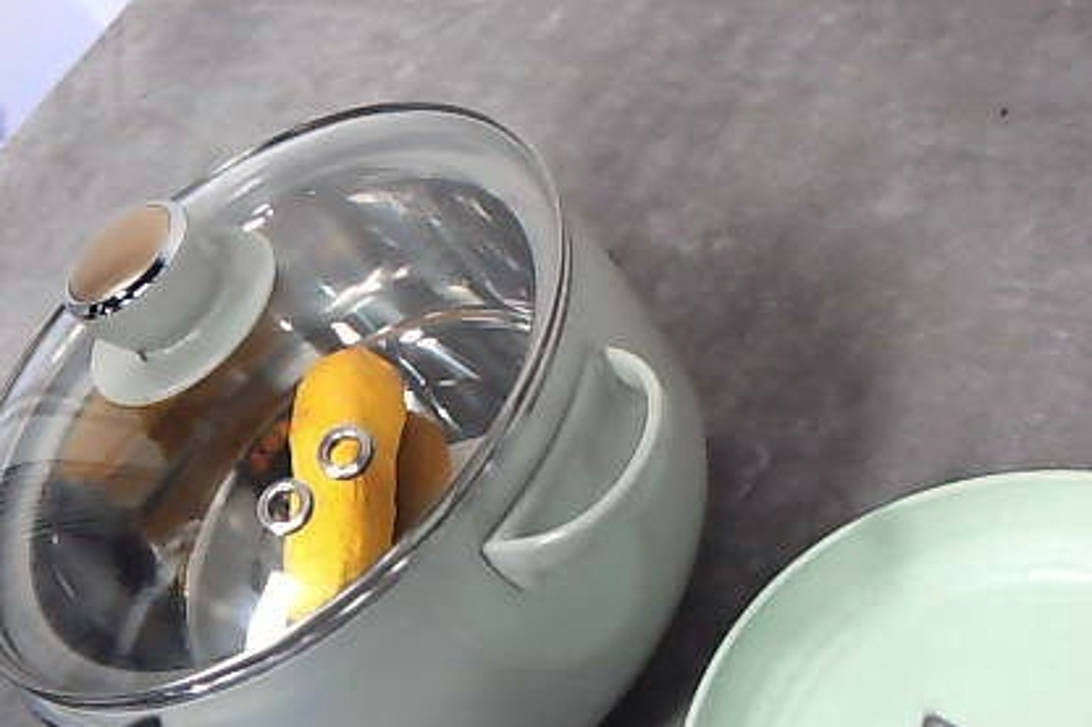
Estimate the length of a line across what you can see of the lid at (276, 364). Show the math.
Real size: about 22.9 cm
Edges: (54, 699), (447, 110)
Apparent size = sqrt((447 - 54)^2 + (699 - 110)^2) = 708 px
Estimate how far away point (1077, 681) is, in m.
0.347
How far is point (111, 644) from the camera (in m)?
0.417
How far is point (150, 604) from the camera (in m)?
0.460
